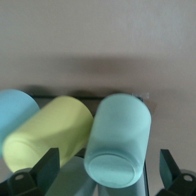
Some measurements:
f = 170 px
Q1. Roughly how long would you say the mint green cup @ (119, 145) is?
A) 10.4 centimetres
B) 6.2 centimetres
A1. A

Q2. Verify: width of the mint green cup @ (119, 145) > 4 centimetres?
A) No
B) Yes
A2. B

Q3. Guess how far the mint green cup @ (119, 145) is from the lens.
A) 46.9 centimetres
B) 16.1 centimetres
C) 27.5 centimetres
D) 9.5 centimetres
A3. B

